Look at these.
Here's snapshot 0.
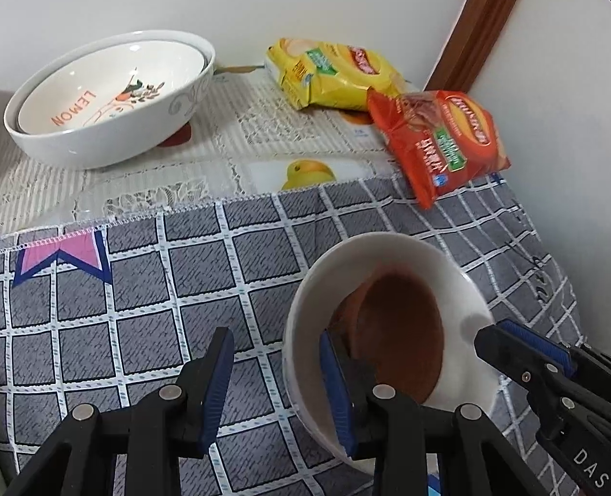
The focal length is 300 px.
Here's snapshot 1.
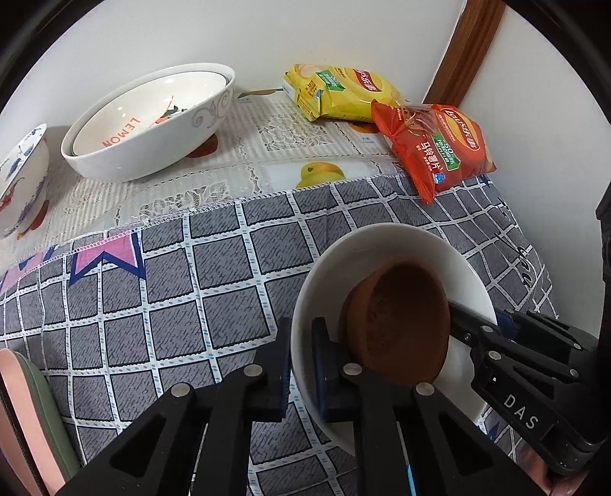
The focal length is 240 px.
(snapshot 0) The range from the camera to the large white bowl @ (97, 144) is 0.153m.
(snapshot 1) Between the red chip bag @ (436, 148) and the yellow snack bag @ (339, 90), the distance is 0.128m.
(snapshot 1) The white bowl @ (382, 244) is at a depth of 0.123m.
